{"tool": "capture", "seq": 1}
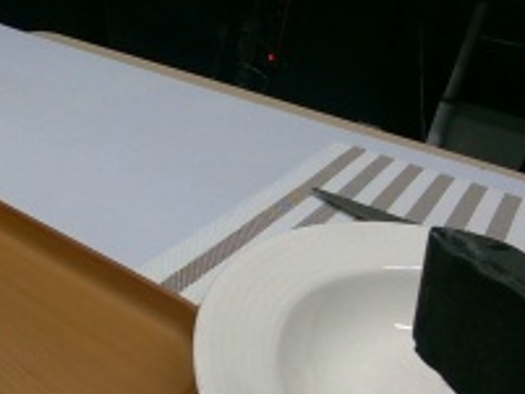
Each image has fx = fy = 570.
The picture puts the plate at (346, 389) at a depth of 22 cm.
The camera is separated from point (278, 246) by 25 cm.
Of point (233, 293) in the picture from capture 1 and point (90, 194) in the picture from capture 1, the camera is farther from point (90, 194) in the picture from capture 1.
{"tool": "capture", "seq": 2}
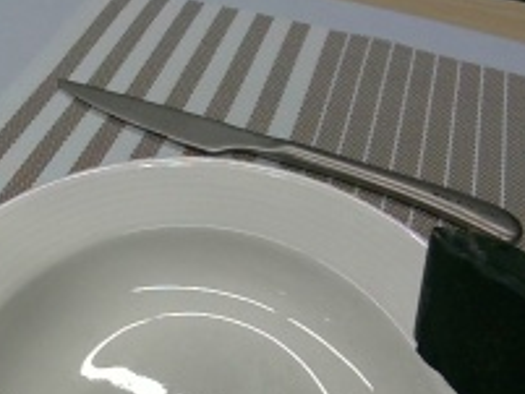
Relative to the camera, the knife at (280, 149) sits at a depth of 28 cm.
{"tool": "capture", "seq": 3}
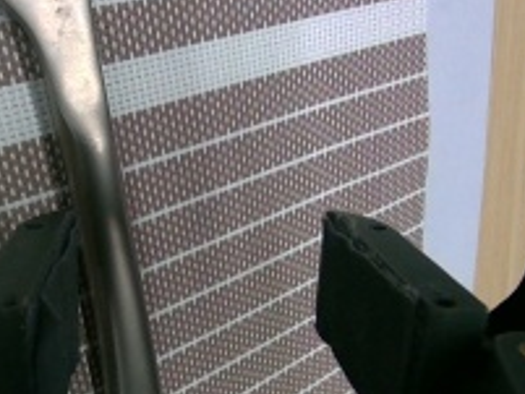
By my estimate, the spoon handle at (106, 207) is 12 cm from the camera.
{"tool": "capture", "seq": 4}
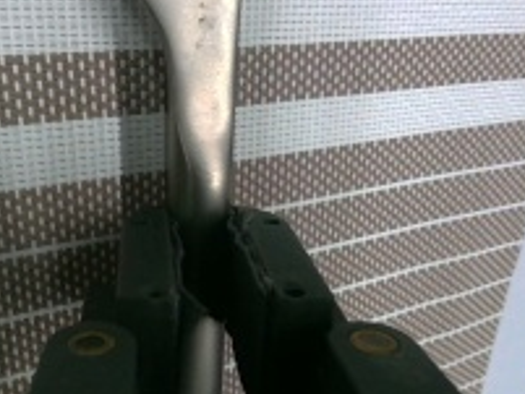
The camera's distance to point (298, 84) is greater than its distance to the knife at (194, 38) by 4 cm.
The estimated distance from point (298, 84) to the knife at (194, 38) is 5 cm.
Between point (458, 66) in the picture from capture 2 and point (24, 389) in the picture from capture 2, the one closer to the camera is point (24, 389) in the picture from capture 2.
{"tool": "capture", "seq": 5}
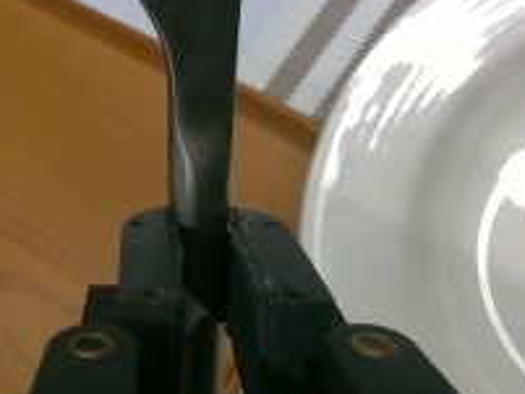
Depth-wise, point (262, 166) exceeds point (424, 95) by 3 cm.
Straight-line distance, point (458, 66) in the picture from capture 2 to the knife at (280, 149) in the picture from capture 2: 13 cm.
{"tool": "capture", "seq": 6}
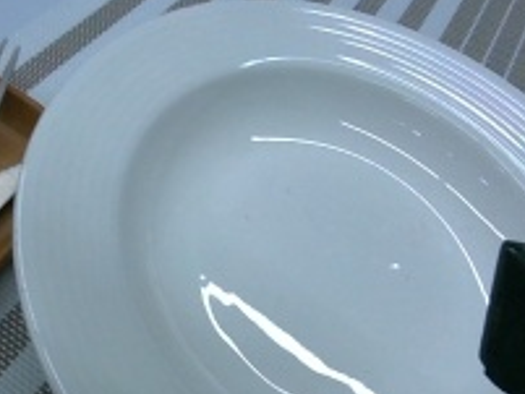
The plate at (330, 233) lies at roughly 21 cm from the camera.
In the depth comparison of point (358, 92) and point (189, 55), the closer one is point (189, 55).
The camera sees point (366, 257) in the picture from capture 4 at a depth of 15 cm.
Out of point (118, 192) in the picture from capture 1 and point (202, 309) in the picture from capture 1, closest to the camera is point (202, 309) in the picture from capture 1.
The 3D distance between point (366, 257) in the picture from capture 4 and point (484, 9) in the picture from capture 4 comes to 7 cm.
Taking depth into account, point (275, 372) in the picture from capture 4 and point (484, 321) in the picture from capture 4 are 14 cm apart.
